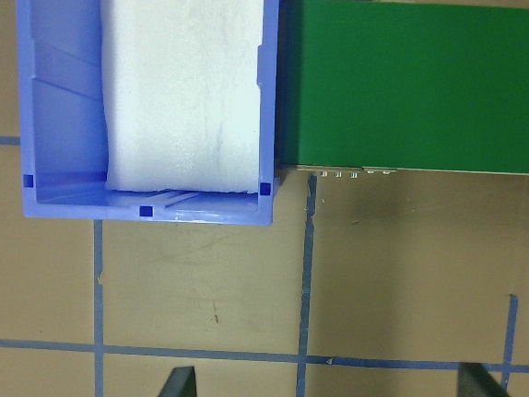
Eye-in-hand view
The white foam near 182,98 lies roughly 349 mm from the fingertips.
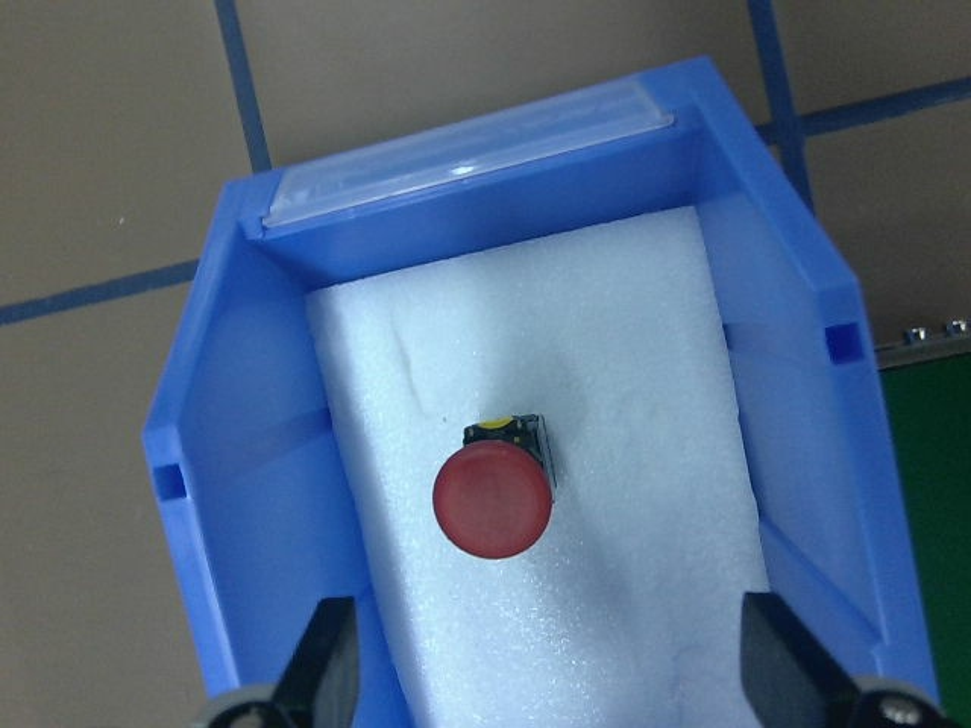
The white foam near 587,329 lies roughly 153 mm from the fingertips.
